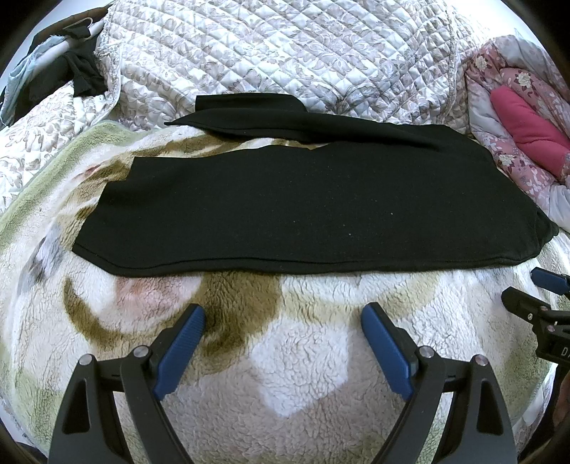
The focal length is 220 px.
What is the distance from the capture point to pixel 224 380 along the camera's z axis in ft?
0.274

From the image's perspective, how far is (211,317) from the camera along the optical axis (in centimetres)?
10.8

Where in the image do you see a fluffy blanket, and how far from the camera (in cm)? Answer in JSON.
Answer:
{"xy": [306, 357], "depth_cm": 9.2}

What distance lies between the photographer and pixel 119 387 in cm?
5.2

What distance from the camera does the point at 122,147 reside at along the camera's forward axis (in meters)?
0.278

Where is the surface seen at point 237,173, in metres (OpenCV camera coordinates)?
(-0.042, -0.068, 0.196)

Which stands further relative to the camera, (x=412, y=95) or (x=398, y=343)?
(x=412, y=95)

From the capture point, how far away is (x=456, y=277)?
114mm

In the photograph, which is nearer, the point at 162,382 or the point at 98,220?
the point at 162,382

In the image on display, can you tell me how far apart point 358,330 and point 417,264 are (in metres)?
0.061

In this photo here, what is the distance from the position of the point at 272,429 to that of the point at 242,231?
0.117 meters

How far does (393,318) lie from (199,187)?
181mm

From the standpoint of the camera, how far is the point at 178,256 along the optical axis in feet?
0.433

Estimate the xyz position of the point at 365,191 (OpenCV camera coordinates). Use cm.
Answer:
(7.4, -4.7, 17.8)

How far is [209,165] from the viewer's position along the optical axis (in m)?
0.214

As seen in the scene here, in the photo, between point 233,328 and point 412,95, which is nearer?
point 233,328

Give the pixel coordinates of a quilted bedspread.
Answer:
(285, 53)

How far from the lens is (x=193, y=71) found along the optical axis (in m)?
0.297
